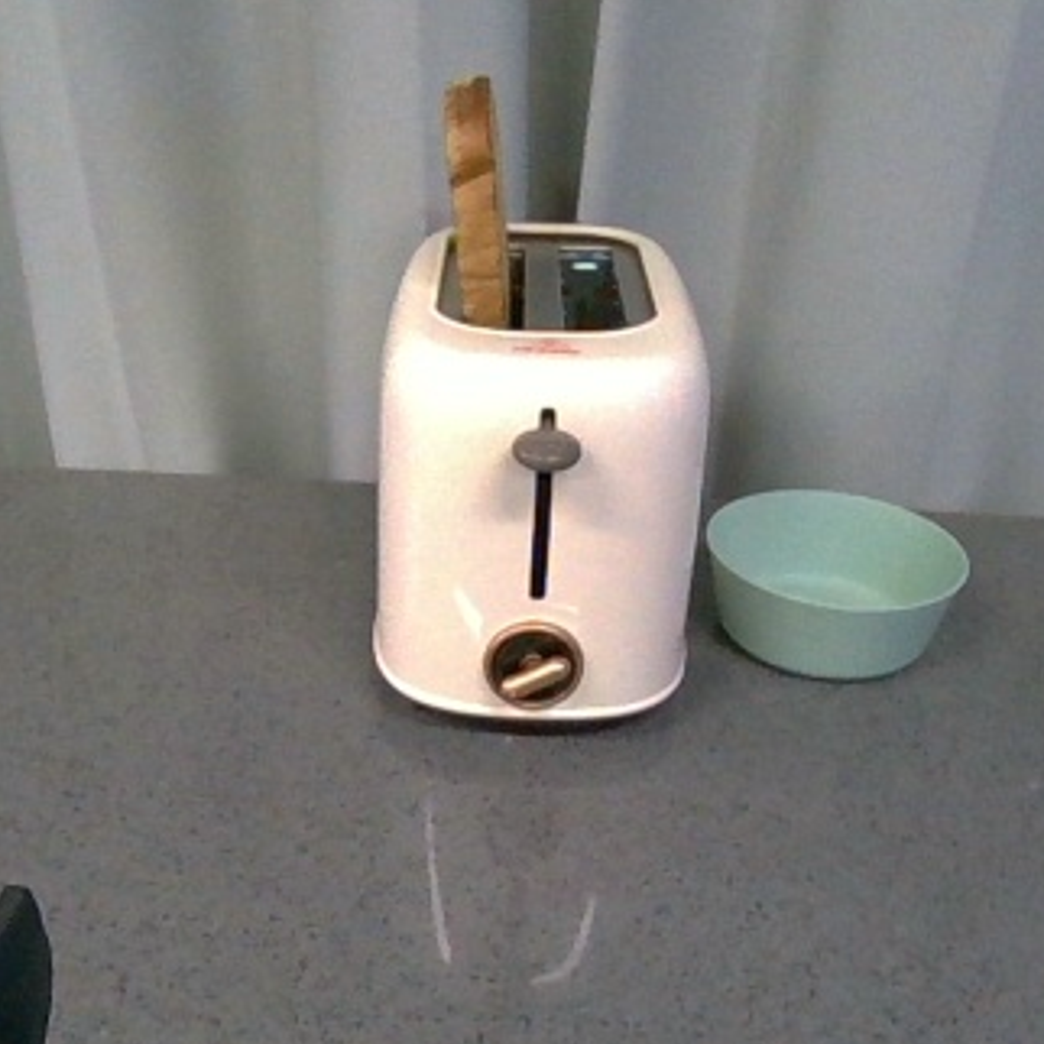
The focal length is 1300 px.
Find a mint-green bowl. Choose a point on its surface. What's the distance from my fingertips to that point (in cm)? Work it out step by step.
Where the fingertips would meet: pixel (549, 942), depth ≈ 10.2 cm
Mint-green bowl: pixel (860, 617), depth ≈ 56.1 cm
Forward = object depth − fingertip depth = 56.1 − 10.2 = 45.9 cm
Right of the fingertips ≈ 17.5 cm
Down from the fingertips ≈ -4.4 cm
Distance = √(forward² + right² + down²) = √(45.9² + 17.5² + (-4.4)²) = 49.3 cm
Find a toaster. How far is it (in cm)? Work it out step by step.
Pixel: (543, 439)
Edge pixels: (382, 468), (703, 478)
Apparent size = √((703 − 382)² + (478 − 468)²) = 321 px
True size ≈ 12.3 cm
Distance = focal length × true size / apparent size = 1300 × 12.3 / 321 = 49.8 cm
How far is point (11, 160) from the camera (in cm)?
68.2
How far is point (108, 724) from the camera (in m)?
0.556
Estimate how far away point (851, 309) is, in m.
0.692
